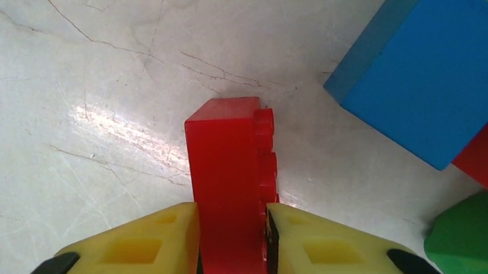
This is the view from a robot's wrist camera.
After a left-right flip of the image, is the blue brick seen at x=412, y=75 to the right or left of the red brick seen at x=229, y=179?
left
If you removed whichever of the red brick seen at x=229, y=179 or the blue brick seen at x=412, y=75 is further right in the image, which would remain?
the red brick
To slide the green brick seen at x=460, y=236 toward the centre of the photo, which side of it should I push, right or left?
right
